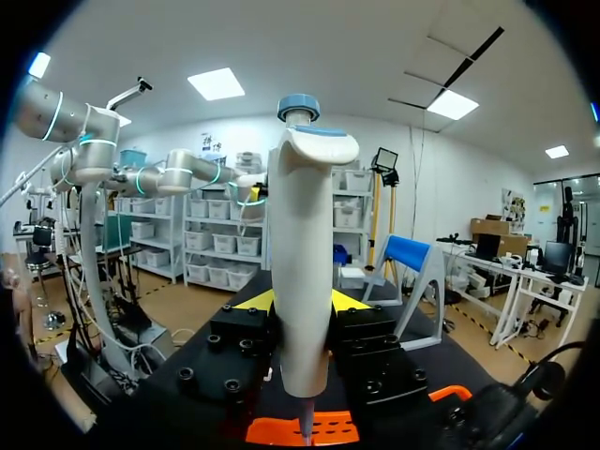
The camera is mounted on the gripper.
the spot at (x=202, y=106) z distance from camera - 235.5 cm
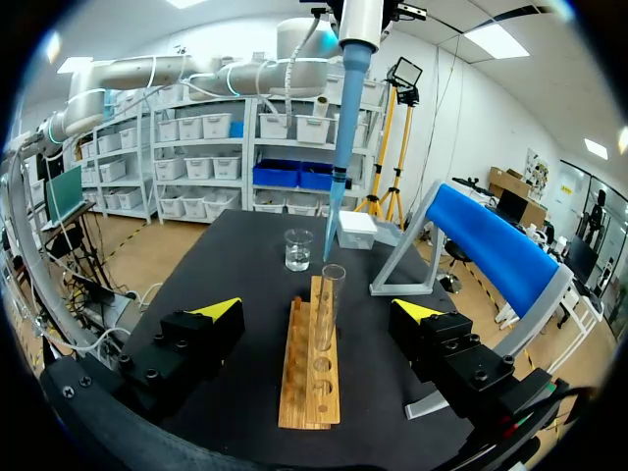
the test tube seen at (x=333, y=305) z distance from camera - 18.8 cm
